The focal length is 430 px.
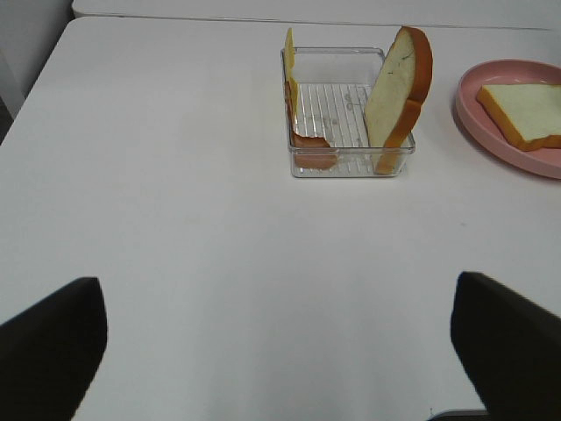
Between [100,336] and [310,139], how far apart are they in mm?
415

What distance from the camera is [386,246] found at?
42.4 centimetres

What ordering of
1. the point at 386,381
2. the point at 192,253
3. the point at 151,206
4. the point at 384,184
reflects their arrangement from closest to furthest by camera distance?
the point at 386,381, the point at 192,253, the point at 151,206, the point at 384,184

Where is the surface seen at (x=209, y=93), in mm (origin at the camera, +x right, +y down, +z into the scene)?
(-90, -127, 565)

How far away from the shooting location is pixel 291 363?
34.4 cm

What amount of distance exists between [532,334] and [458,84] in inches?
21.05

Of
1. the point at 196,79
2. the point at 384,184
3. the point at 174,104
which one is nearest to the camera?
the point at 384,184

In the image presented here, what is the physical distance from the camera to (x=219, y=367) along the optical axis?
1.112ft

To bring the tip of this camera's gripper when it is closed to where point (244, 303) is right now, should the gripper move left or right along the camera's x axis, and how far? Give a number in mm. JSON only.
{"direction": "left", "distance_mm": 30}

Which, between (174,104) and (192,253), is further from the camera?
(174,104)

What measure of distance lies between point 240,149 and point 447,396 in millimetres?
317

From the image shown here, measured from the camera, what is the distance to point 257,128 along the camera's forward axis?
52.7 centimetres

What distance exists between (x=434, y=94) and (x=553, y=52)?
24.5cm

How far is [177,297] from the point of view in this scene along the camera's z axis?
376 millimetres

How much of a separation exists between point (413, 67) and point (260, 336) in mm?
280

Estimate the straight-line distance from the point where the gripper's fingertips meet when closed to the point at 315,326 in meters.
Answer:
0.260

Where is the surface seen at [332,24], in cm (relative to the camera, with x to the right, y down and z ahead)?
(8.6, -26.8, 69.8)

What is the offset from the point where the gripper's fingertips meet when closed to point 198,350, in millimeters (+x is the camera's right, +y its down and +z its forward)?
(-64, 95, 227)

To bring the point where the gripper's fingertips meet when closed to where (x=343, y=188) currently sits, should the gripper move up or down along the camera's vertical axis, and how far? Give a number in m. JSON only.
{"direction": "up", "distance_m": 0.035}

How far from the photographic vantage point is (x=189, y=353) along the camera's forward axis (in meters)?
0.346

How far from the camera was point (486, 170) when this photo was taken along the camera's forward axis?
501 millimetres

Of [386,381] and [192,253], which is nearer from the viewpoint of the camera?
[386,381]

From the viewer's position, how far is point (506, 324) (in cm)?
9.7

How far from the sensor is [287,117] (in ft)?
1.635

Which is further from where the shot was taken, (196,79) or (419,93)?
(196,79)

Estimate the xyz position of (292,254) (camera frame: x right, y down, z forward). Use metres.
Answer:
(0.013, 0.061, 0.411)

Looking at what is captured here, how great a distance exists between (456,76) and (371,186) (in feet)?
0.859
